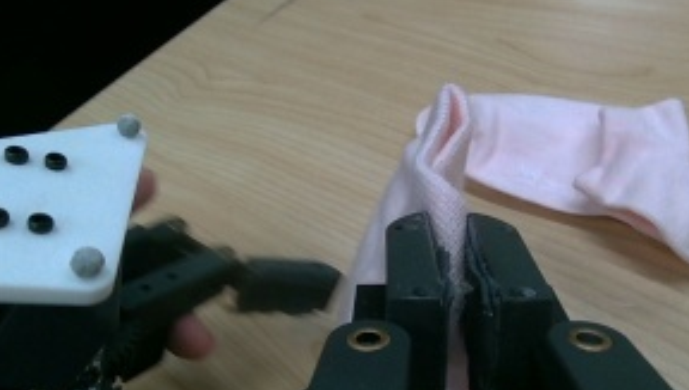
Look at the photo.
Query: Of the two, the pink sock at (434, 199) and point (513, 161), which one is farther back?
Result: Farther: point (513, 161)
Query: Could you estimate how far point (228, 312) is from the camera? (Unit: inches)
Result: Around 10.0 in.
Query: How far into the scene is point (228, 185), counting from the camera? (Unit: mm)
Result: 320 mm.
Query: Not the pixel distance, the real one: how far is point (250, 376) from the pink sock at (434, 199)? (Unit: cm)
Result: 15.9 cm or so.
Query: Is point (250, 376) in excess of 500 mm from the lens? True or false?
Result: false
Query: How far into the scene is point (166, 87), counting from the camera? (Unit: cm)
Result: Around 43.0 cm.
